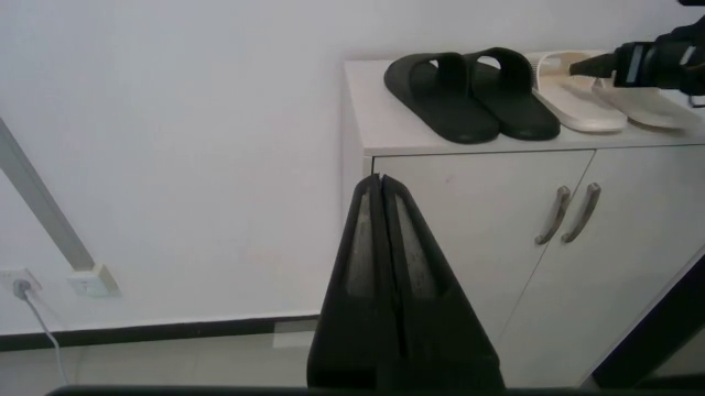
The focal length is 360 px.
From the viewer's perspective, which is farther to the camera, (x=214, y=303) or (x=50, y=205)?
(x=214, y=303)

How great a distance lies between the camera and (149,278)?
0.70m

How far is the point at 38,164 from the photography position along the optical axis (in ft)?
1.75

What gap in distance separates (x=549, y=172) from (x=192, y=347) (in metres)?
0.80

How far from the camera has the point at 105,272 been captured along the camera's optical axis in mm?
669

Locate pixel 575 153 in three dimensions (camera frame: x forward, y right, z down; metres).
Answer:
(0.330, 0.210, -0.044)

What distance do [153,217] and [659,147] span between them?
0.69 m

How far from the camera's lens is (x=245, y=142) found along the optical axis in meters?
0.55

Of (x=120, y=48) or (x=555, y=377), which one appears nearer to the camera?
(x=120, y=48)

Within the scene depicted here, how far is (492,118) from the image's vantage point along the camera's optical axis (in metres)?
0.33

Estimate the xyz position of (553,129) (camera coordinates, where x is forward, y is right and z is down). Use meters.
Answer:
(0.319, 0.183, -0.064)

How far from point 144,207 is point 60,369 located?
0.48 metres

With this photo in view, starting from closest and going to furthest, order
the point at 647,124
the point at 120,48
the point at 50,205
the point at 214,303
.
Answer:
the point at 647,124 → the point at 120,48 → the point at 50,205 → the point at 214,303

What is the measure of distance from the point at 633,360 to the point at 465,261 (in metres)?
0.52

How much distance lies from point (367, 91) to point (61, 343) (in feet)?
2.89

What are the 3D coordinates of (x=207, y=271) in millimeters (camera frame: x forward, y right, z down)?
(703, -280, 139)

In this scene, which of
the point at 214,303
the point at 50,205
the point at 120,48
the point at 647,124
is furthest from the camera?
the point at 214,303

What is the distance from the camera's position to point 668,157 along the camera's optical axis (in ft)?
1.14

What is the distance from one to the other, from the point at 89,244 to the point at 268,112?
1.364ft

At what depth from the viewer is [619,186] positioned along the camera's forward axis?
1.186 feet

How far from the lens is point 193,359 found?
2.588 ft

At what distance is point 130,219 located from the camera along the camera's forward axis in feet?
2.00
